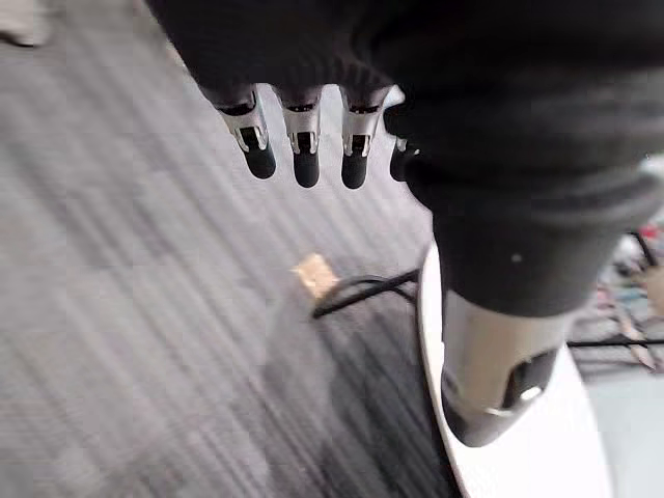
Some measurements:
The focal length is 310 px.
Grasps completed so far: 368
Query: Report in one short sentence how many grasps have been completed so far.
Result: 368 grasps have been completed so far.
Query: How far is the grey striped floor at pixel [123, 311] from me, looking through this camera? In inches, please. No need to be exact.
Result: 22 in
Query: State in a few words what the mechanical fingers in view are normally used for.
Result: Gripping and holding objects
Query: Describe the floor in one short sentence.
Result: The floor is grey with darker streaks running across it.
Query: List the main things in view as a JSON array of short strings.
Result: ["black and silver robot hand", "grey streaked floor", "white curved surface", "thin black bar", "small tan object"]
